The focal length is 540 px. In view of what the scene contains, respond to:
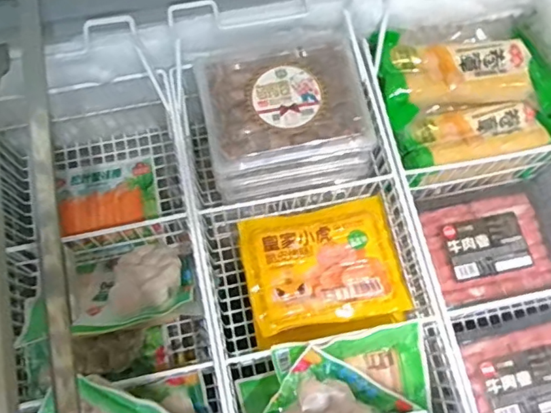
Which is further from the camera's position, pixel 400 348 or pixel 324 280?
pixel 324 280

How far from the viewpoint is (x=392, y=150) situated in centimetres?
72.3

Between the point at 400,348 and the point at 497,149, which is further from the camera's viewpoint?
the point at 497,149

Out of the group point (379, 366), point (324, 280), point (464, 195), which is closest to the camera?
point (379, 366)

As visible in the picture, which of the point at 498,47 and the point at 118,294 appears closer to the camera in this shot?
the point at 118,294

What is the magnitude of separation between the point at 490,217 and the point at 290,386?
1.342 ft

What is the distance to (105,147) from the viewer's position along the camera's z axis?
0.884 metres

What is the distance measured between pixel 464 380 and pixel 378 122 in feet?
1.125

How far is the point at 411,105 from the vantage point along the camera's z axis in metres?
0.773

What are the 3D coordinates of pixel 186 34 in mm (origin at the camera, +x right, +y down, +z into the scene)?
(-116, -223, 699)

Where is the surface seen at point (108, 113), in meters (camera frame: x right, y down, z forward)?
(-0.261, -0.145, 0.847)

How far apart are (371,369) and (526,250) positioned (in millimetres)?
326

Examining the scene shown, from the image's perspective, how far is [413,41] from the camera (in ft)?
2.595

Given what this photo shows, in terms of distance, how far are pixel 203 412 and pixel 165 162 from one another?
40.4 centimetres

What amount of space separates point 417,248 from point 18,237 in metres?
0.567

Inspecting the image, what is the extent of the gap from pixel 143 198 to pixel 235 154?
0.227 m

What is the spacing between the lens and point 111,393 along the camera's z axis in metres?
0.590

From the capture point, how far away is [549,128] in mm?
775

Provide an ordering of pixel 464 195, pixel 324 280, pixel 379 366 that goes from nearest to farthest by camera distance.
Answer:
pixel 379 366 → pixel 324 280 → pixel 464 195

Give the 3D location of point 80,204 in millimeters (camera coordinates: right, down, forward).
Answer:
(-304, -3, 845)

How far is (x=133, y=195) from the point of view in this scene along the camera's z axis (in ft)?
2.816

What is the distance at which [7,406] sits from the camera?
0.429 meters

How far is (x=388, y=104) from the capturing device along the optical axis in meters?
0.770
